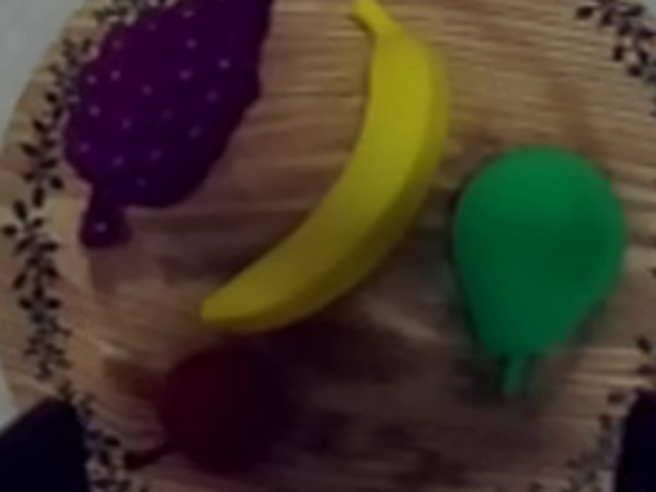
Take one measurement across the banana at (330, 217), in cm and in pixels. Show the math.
Physical size: about 12.4 cm
Opposite edges: (276, 327), (419, 40)
Size in pixels = sqrt((419 - 276)^2 + (327 - 40)^2) = 321 px
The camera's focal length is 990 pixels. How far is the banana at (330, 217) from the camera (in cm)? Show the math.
Distance from the camera = focal length * physical size / size in pixels = 990 * 12.4 / 321 = 38.2 cm
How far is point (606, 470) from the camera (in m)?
0.365
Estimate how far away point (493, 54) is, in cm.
40.1
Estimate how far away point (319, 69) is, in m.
0.406
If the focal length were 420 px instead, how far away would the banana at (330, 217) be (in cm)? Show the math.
Distance from the camera = focal length * physical size / size in pixels = 420 * 12.4 / 321 = 16.2 cm
